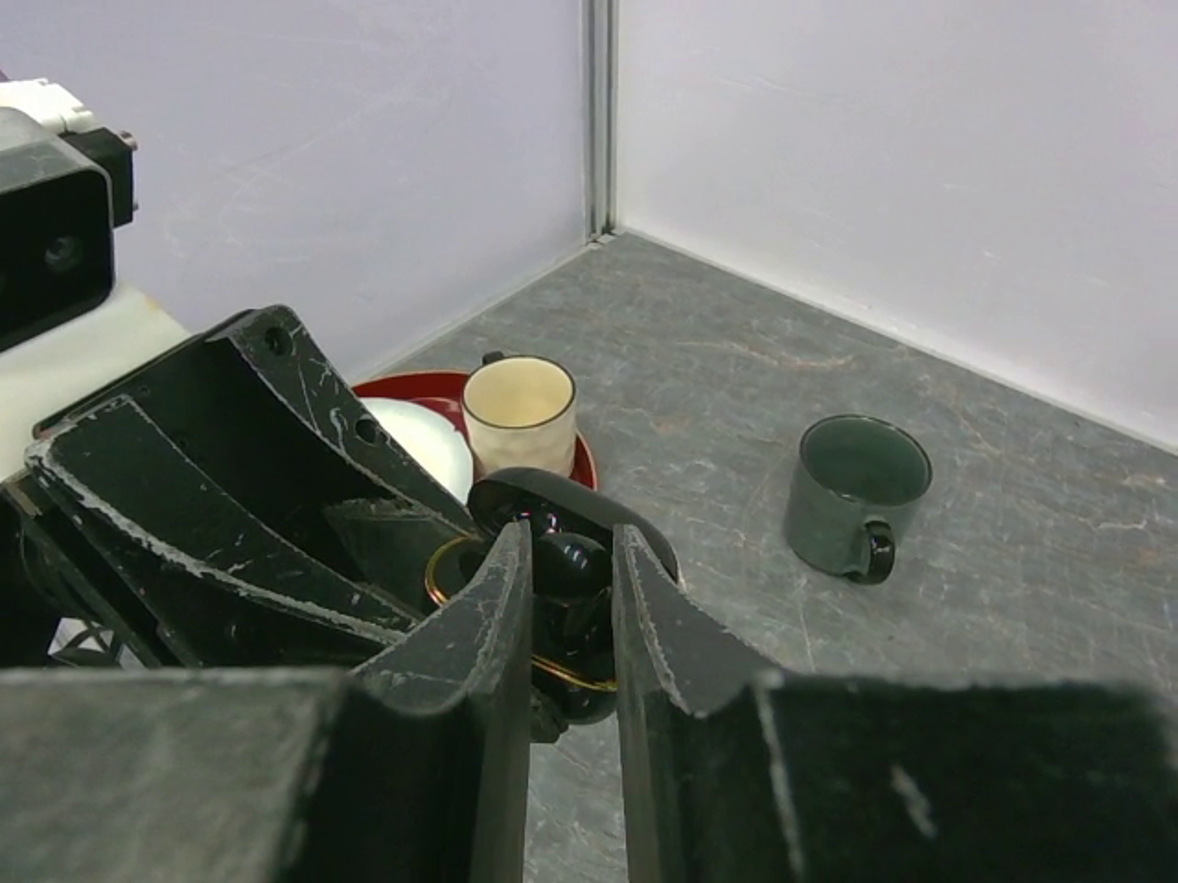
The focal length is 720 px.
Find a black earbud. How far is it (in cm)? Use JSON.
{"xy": [577, 558], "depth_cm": 14.7}
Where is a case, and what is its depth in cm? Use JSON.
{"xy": [593, 677], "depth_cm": 15.3}
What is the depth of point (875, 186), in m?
0.713
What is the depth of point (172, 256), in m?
0.589
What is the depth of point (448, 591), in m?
0.162
